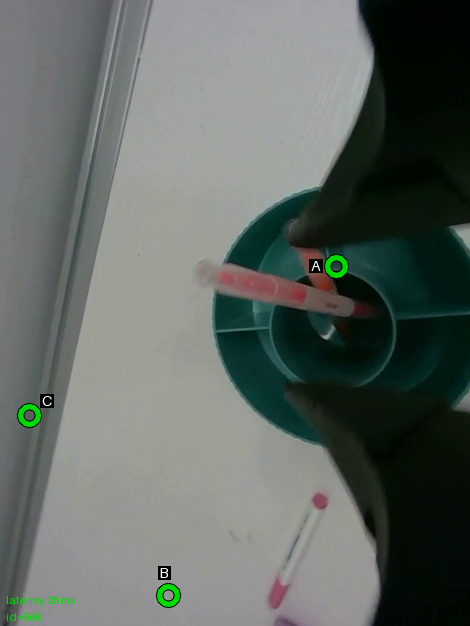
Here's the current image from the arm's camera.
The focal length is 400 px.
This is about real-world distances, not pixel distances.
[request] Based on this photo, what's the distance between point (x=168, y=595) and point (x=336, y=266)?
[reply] ~40.1 cm.
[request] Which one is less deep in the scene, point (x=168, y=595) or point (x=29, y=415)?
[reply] Point (x=168, y=595).
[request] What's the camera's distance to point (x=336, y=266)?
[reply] ~19.9 cm.
